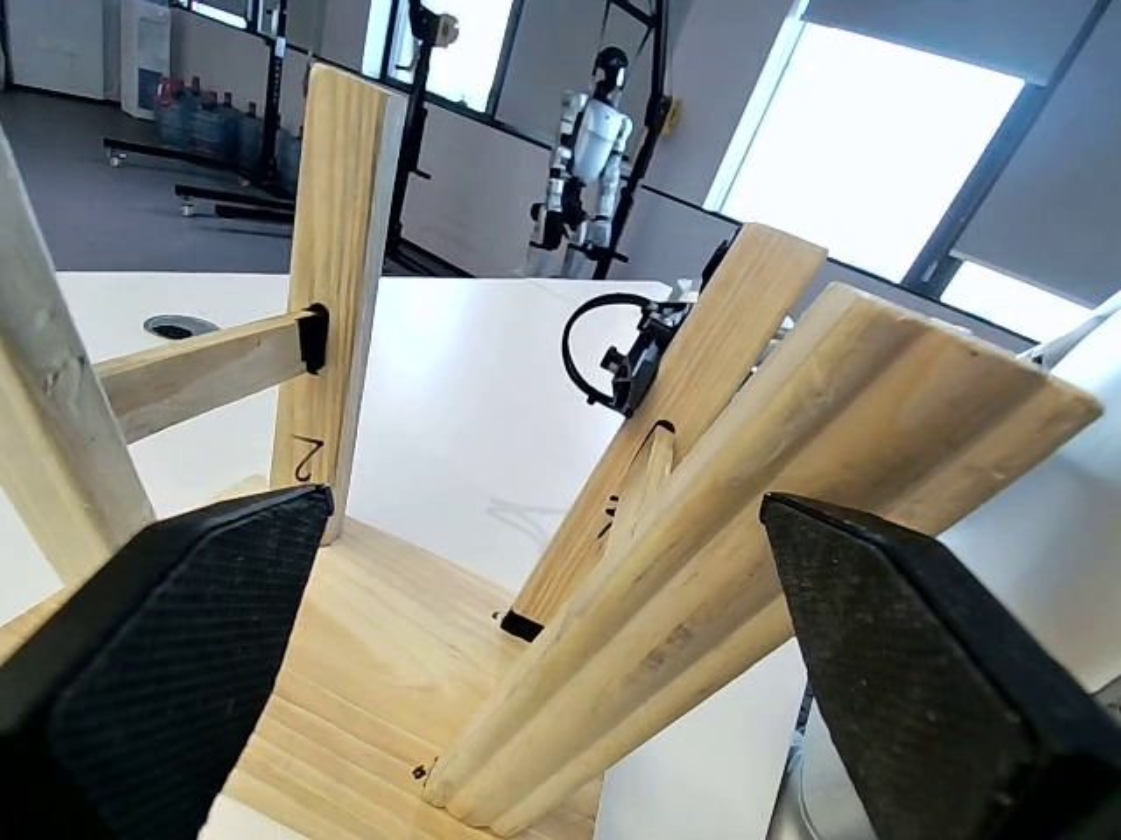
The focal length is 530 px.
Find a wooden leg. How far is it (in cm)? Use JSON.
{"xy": [352, 140], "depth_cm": 21.0}
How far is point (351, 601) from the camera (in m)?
0.288
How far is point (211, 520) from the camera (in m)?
0.068
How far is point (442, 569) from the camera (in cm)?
33.1
